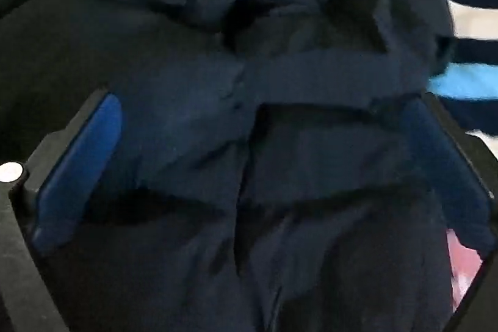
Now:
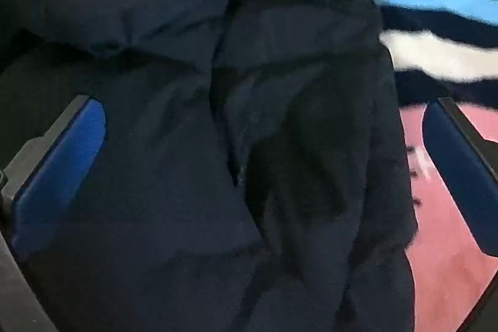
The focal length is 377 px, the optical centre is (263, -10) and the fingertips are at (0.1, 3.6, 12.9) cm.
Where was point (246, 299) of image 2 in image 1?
out of view
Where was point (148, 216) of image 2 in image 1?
out of view
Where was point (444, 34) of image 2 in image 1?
[494, 129]
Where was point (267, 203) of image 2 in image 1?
out of view
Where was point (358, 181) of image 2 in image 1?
out of view
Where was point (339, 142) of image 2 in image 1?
[382, 301]
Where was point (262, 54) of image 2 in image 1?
[297, 190]
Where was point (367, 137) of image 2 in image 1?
[413, 294]
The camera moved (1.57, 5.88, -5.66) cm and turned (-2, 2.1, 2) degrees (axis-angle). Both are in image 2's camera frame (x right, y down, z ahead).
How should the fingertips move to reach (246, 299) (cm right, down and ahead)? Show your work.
Same point in image 1: out of view, so can't triangulate
Depth by eye ~ 11.6 cm
Right of the camera ~ -0.7 cm
Down from the camera ~ 12.7 cm
Offset = (right, down, depth) - fingertips = (-0.7, 12.7, 11.6) - (0.1, 3.6, 12.9) = (-0.8, 9.1, -1.3) cm
Would closing now pinch that exact spot? no
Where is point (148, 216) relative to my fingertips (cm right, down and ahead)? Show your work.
Same point in image 1: out of view, so can't triangulate
Depth by eye ~ 14.0 cm
Right of the camera ~ -5.1 cm
Down from the camera ~ 10.1 cm
Offset = (right, down, depth) - fingertips = (-5.1, 10.1, 14.0) - (0.1, 3.6, 12.9) = (-5.2, 6.5, 1.1) cm
Would closing now pinch that exact spot? no
